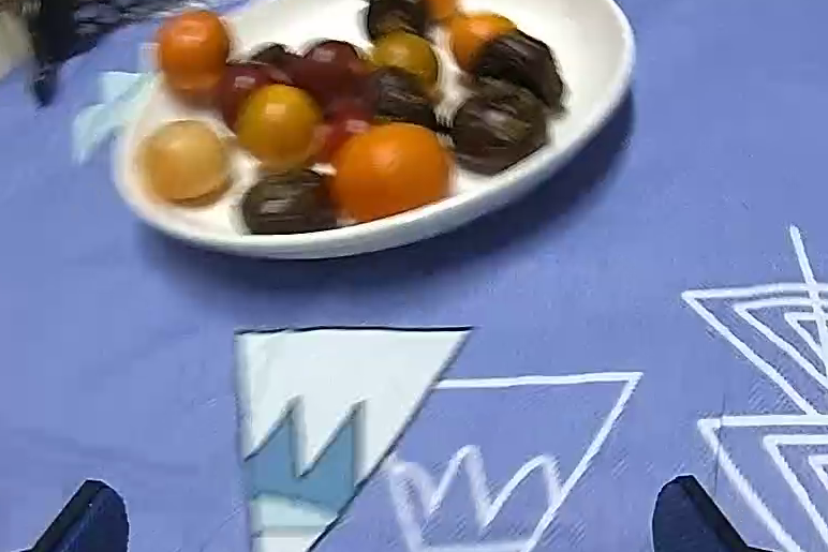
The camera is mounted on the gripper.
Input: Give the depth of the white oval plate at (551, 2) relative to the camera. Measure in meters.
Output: 0.323
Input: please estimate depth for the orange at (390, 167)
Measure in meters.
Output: 0.224
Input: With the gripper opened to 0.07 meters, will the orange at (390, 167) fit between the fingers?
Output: yes
